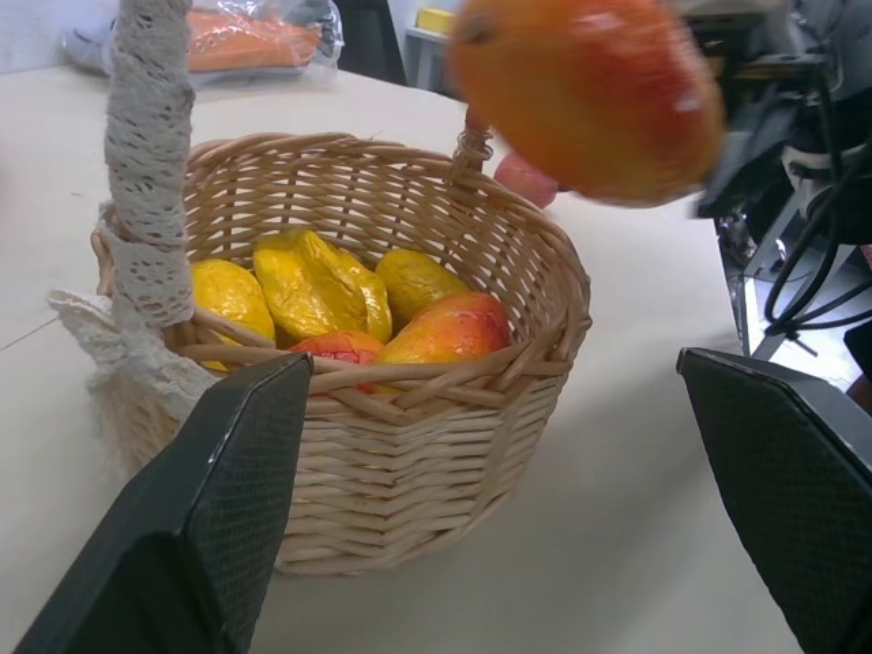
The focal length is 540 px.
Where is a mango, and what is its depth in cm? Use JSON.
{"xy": [461, 327], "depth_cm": 22.2}
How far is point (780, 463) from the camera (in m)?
0.072
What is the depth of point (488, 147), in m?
0.278
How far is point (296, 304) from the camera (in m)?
0.267
